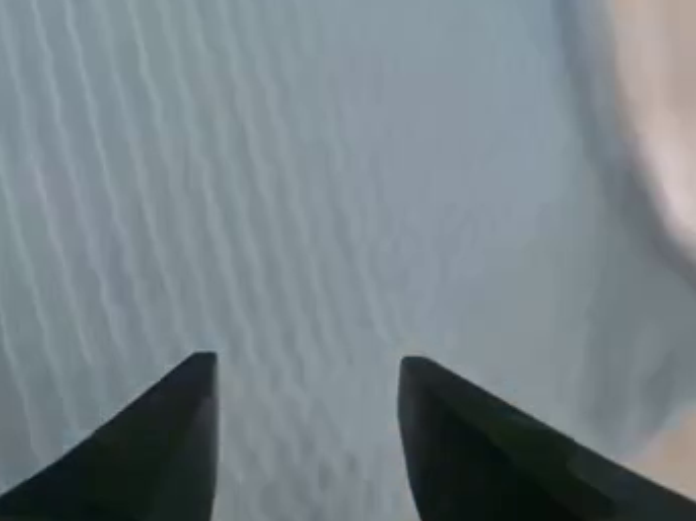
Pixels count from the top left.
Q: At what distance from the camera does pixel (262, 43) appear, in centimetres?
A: The depth is 17.0cm.
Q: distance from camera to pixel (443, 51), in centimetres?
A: About 20.5cm from the camera.
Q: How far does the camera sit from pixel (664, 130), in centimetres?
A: Roughly 26.0cm from the viewpoint.
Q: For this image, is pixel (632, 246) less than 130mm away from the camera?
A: no
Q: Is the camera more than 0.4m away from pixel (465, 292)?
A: no
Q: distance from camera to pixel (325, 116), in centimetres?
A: That's 17.8cm.
